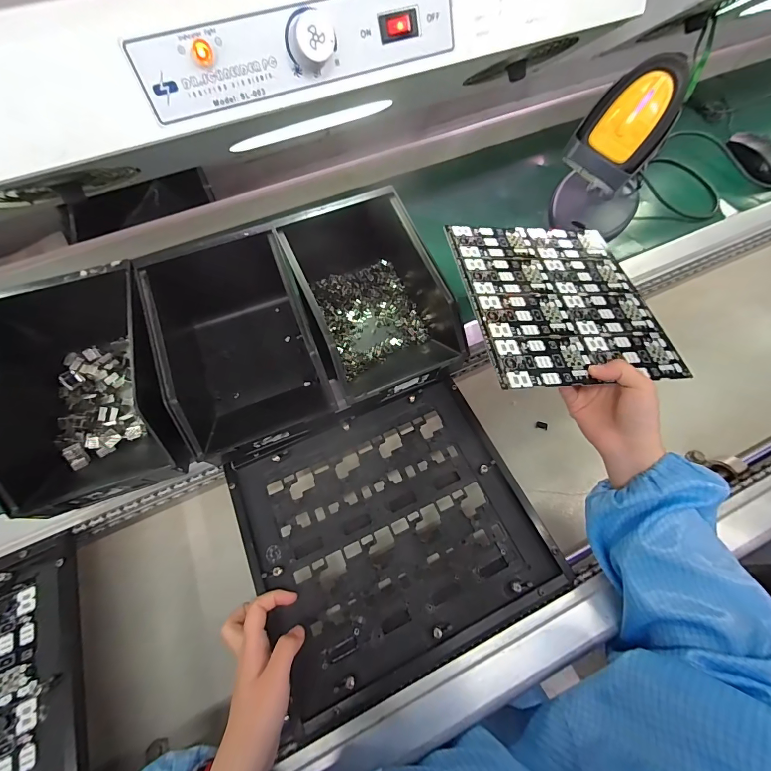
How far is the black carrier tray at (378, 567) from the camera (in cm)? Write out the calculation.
Edge pixels: (280, 752), (573, 580)
Real size ≈ 37.6 cm
Size in pixels = √((573 − 280)² + (752 − 580)²) = 340 px
Focal length ≈ 360 px
Depth = focal length × real size / size in pixels = 360 × 37.6 / 340 = 39.8 cm
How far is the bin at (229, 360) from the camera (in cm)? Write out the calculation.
Edge pixels: (176, 248), (256, 441)
Real size ≈ 24.4 cm
Size in pixels = √((256 − 176)² + (441 − 248)²) = 209 px
Depth = focal length × real size / size in pixels = 360 × 24.4 / 209 = 42.0 cm
